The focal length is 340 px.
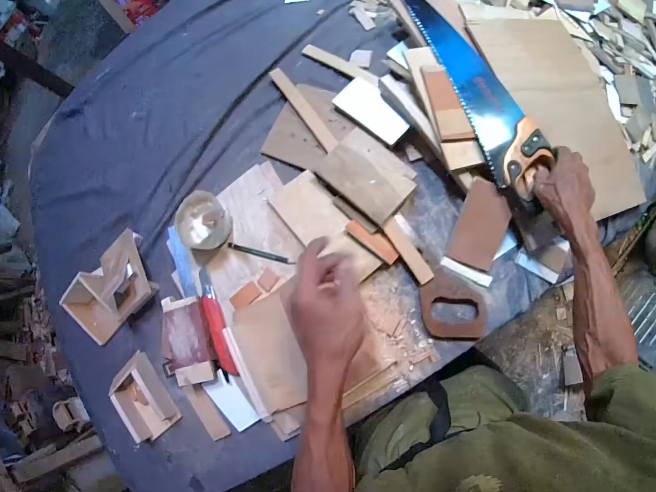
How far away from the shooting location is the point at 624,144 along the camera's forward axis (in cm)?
46.1

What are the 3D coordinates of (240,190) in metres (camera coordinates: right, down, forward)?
(-0.156, -0.099, 0.591)

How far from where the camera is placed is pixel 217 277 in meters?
0.562

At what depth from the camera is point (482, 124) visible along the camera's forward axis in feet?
1.556

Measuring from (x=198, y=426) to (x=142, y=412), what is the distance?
5.65 inches

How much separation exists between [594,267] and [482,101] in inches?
12.43

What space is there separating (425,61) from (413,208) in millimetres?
258

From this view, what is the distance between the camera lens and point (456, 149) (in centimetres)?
47.9

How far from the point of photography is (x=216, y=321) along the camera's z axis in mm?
532

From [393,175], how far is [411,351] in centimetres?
28.1

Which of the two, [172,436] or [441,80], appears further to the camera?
[172,436]

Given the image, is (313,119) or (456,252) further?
(313,119)

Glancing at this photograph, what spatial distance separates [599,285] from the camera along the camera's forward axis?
0.307 m

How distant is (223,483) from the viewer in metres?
0.535

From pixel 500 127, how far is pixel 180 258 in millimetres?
578

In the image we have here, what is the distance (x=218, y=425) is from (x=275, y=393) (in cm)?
17.0

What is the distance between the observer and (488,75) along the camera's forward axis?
481mm

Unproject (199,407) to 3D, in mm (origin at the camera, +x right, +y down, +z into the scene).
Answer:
(-251, 291, 558)

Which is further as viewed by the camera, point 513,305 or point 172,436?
point 172,436

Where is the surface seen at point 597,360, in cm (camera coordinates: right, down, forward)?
(30.5, 12.8, 28.4)

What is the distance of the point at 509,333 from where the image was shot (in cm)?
120.4
